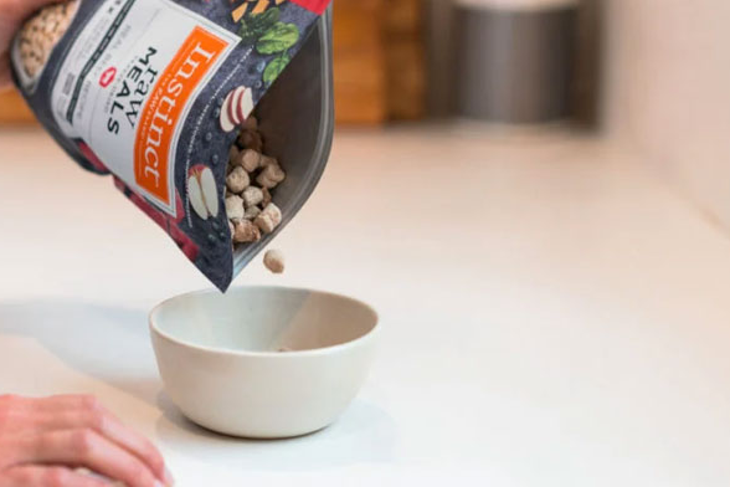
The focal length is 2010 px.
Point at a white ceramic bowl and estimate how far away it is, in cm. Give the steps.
Location: (262, 357)
Edge pixels: (158, 357), (371, 357)
Size in the image = 371 - 158 = 213 px
Physical size ≈ 13.5 cm
Depth = focal length * physical size / size in the image = 2010 * 13.5 / 213 = 127.4 cm
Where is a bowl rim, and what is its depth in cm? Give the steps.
Location: (266, 352)
Edge pixels: (149, 322), (380, 327)
Size in the image = sqrt((380 - 149)^2 + (327 - 322)^2) = 231 px
Physical size ≈ 14.6 cm
Depth = focal length * physical size / size in the image = 2010 * 14.6 / 231 = 127.0 cm
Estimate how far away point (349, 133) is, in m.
2.360
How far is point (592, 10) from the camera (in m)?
2.449
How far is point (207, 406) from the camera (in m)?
1.274
